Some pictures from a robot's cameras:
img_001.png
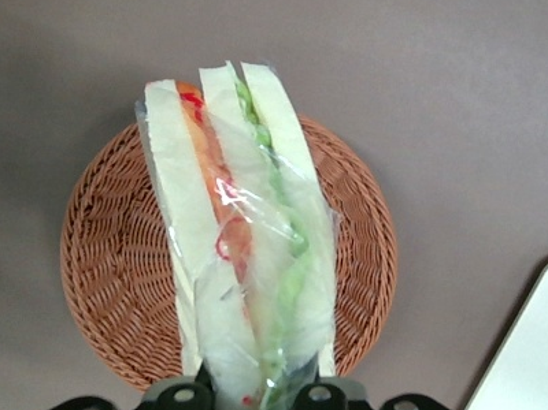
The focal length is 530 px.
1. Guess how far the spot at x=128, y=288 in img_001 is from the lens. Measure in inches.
Approximately 21 inches
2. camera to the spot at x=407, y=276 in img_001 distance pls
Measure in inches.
Approximately 21 inches
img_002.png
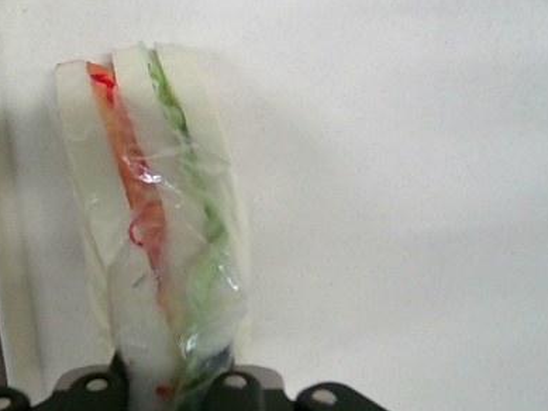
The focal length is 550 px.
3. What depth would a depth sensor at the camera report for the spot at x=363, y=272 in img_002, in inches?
Approximately 10 inches
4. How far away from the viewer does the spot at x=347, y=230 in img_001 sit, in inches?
Approximately 20 inches
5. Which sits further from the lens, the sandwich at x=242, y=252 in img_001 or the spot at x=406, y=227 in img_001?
The spot at x=406, y=227 in img_001
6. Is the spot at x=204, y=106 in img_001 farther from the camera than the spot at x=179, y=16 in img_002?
Nope
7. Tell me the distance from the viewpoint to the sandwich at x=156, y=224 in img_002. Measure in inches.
Approximately 5 inches
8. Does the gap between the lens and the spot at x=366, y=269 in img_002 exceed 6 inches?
Yep
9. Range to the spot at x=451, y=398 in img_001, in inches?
Approximately 22 inches
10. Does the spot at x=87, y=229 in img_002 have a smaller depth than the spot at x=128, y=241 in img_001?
Yep
